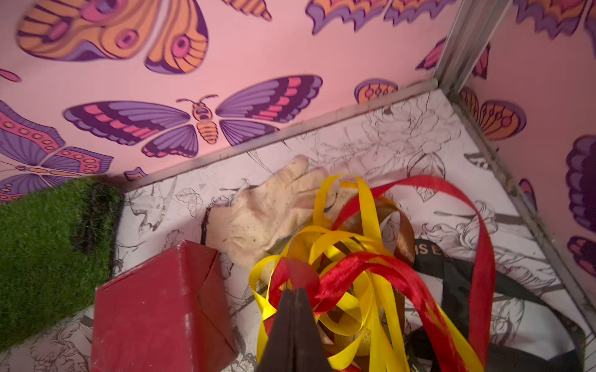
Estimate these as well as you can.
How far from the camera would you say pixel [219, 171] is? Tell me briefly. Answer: That's 375 millimeters.
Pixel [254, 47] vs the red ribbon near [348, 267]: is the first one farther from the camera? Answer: yes
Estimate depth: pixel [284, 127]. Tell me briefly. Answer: Maybe 390 millimeters.
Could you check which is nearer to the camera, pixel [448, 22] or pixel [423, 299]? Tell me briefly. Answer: I'd say pixel [423, 299].
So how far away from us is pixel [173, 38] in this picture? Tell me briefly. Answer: That's 244 millimeters.
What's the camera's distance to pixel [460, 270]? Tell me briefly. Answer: It's roughly 215 millimeters from the lens.
